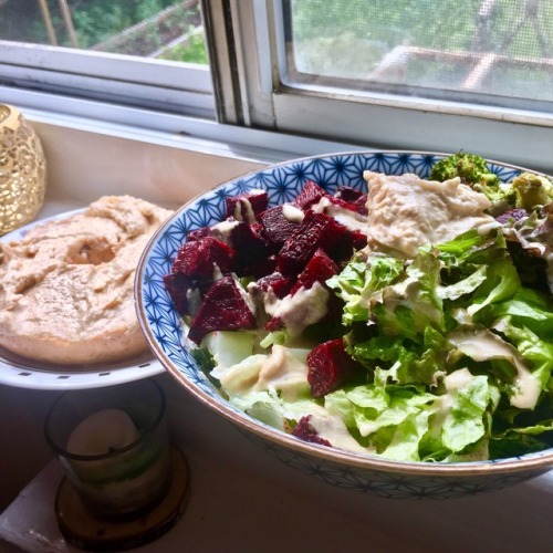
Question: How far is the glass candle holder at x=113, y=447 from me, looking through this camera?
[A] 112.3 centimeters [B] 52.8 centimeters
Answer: B

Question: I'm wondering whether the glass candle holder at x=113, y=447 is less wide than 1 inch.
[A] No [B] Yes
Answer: A

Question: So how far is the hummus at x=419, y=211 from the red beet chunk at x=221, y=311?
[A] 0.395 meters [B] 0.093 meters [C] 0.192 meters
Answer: B

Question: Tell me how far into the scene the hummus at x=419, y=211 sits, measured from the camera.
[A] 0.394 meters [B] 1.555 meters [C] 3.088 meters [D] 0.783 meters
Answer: A

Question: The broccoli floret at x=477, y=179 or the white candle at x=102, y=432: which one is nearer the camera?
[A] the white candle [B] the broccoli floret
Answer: B

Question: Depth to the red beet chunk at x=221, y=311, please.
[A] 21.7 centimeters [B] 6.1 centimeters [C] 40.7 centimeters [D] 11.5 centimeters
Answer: C

